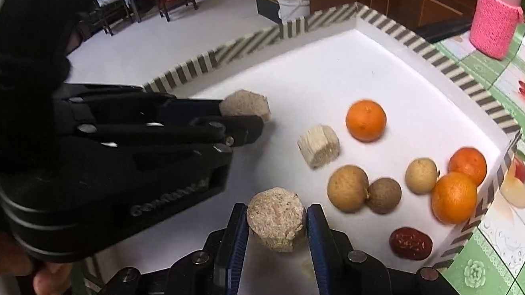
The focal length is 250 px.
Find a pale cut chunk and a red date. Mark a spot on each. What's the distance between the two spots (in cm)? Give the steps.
Pale cut chunk: at (318, 145), depth ≈ 14.9 cm
Red date: at (410, 243), depth ≈ 11.8 cm
Difference across the image ≈ 7.6 cm
Depth difference = 14.9 − 11.8 = 3.1 cm
Distance = √(difference across the image² + depth difference²) = √(7.6² + 3.1²) = 8.2 cm
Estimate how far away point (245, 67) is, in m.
0.221
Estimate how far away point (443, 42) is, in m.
0.274
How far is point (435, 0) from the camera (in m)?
0.855
